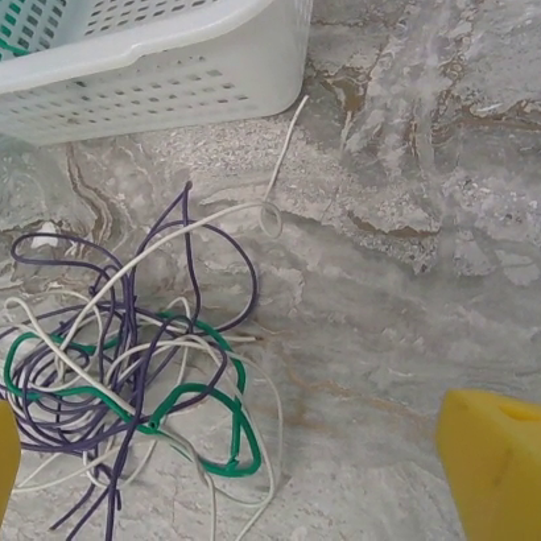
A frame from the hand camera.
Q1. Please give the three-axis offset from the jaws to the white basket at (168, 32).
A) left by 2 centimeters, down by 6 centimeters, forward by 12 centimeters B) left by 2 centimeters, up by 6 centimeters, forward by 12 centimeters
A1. B) left by 2 centimeters, up by 6 centimeters, forward by 12 centimeters

